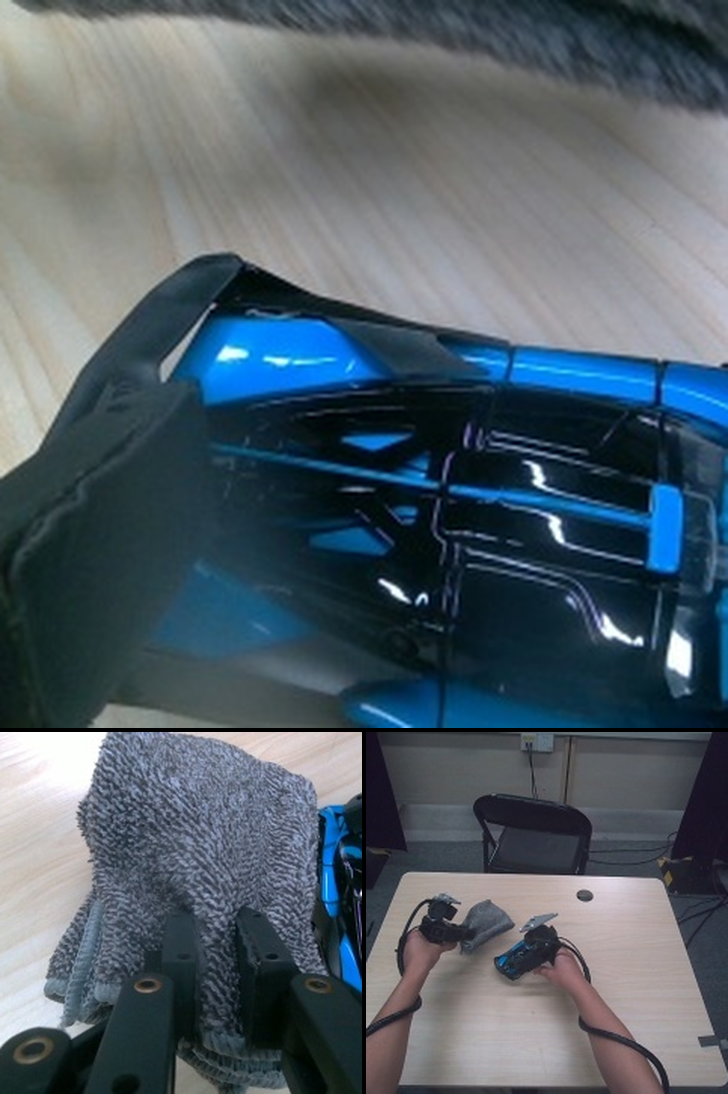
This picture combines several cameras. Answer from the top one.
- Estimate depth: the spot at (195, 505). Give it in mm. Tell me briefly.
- Roughly 83 millimeters.
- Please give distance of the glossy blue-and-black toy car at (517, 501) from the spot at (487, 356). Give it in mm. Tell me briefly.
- Somewhere around 29 millimeters.
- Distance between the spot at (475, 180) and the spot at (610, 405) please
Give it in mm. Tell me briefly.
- Roughly 85 millimeters.
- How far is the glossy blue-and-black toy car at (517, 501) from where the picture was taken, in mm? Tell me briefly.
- Around 85 millimeters.
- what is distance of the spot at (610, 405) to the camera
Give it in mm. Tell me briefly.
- Estimated at 95 millimeters.
